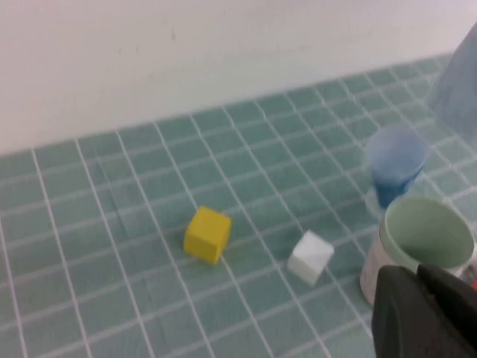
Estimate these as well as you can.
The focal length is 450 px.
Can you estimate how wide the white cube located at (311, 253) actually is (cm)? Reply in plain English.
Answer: My estimate is 3.4 cm.
